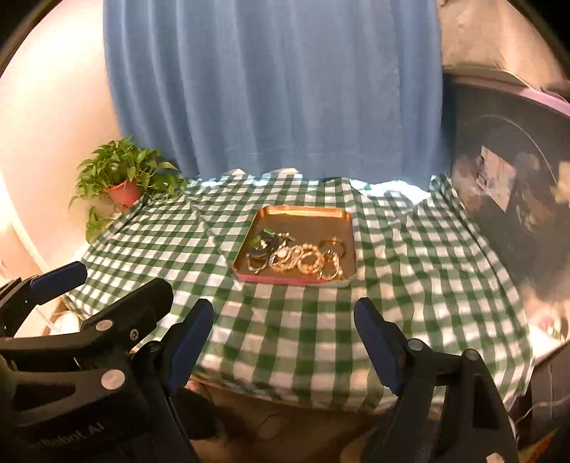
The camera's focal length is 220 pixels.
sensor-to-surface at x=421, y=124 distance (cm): 49
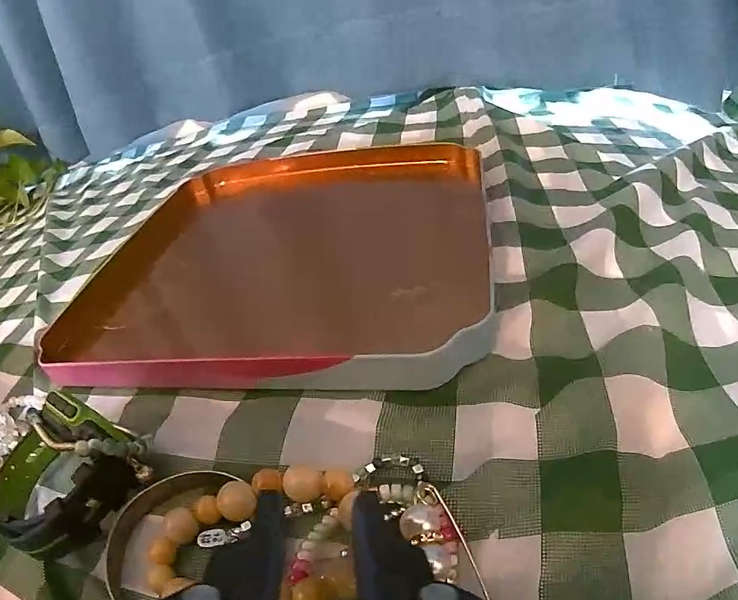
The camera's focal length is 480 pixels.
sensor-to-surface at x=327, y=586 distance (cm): 11
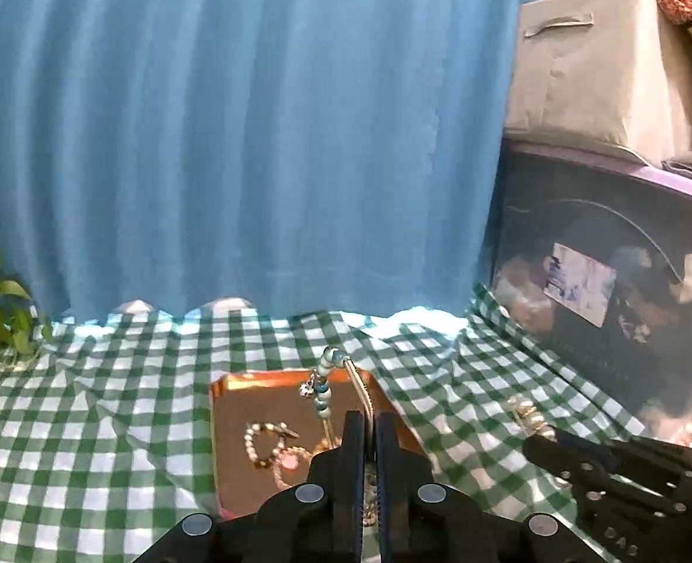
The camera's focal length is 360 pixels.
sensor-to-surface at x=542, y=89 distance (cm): 52
